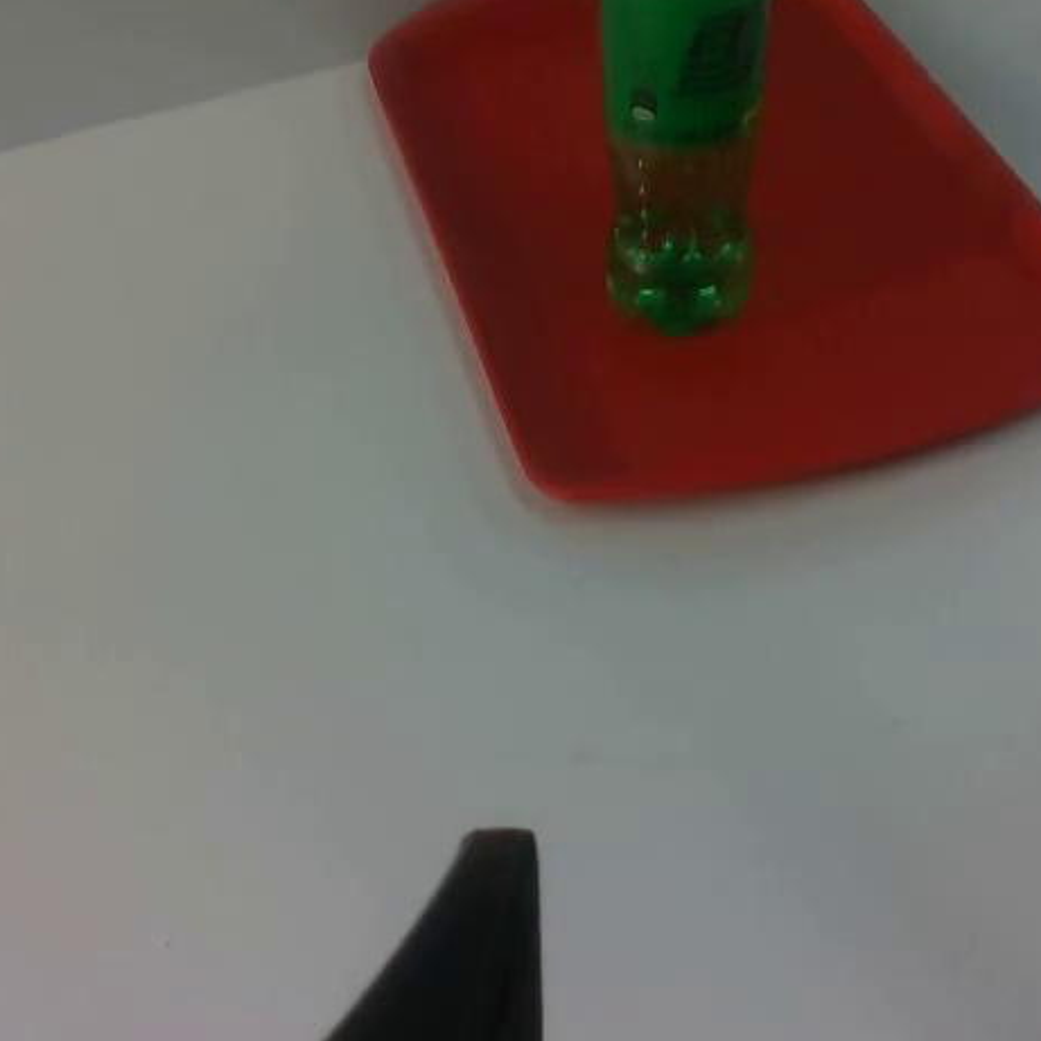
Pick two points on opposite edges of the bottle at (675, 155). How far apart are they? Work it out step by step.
Real size ≈ 5.4 cm
Opposite edges: (613, 155), (753, 155)
Size in the image = 753 - 613 = 140 px
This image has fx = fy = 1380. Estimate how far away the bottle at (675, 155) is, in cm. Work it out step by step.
Distance = focal length * real size / size in the image = 1380 * 5.4 / 140 = 53.2 cm
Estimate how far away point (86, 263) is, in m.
0.642
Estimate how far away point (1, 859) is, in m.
0.448
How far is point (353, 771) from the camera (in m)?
0.462
